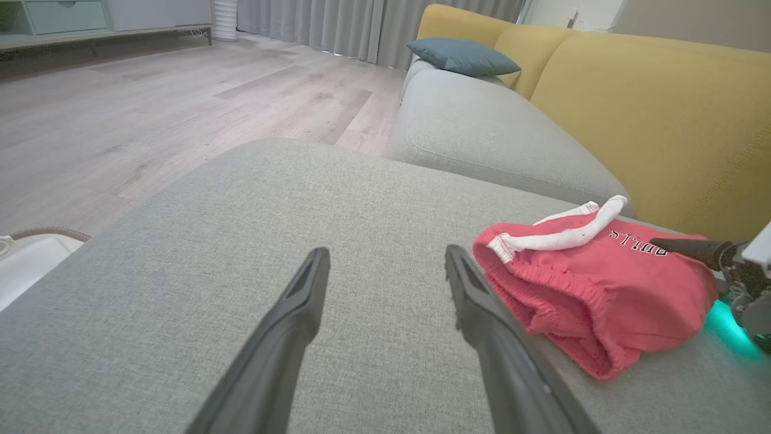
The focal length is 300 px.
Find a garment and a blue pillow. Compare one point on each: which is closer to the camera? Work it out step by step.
Garment: at (602, 289), depth ≈ 19.2 cm
Blue pillow: at (460, 56), depth ≈ 149.2 cm
Comparison: 19.2 < 149.2
Answer: garment
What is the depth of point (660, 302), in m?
0.200
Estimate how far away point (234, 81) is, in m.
1.786
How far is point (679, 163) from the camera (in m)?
0.596
